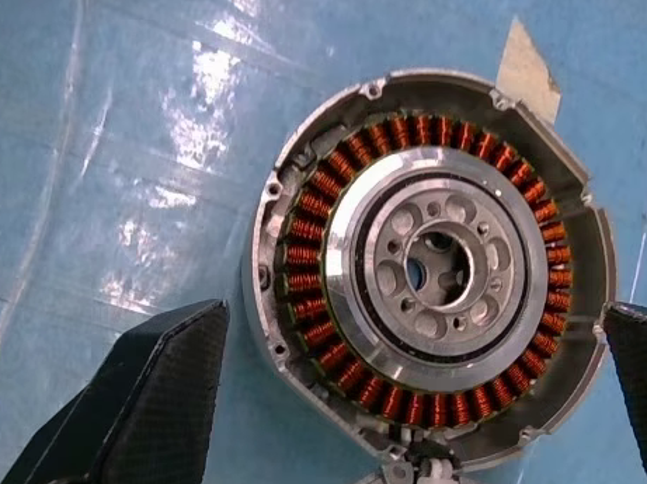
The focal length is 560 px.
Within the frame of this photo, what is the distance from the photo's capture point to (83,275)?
14.8cm

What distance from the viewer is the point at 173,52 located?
0.535 feet

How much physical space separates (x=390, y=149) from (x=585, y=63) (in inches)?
4.51

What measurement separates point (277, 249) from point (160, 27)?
7.6 cm

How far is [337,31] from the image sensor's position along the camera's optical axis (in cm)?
17.9

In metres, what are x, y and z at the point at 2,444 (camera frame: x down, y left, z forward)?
(0.050, 0.078, 0.137)

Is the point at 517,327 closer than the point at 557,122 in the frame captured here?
Yes

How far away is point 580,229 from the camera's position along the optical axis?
15.5 centimetres

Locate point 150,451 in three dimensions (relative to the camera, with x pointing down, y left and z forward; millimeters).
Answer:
(26, 21, 68)

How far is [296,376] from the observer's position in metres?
0.134

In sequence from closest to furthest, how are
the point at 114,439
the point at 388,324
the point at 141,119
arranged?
the point at 114,439
the point at 388,324
the point at 141,119

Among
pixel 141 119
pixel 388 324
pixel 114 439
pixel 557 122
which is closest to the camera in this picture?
pixel 114 439

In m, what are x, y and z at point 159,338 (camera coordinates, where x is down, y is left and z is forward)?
(0.013, 0.023, 0.078)

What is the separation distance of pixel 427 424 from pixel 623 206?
126mm

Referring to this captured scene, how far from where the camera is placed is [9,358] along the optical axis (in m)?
0.141

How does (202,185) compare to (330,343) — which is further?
(202,185)

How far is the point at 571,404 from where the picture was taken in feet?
0.474

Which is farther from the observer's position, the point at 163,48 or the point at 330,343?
the point at 163,48

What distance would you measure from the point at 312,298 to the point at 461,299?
0.039 metres

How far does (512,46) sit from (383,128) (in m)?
0.086

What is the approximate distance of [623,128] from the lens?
21.0 centimetres

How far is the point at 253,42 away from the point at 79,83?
0.050 meters

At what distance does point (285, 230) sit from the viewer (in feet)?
0.449
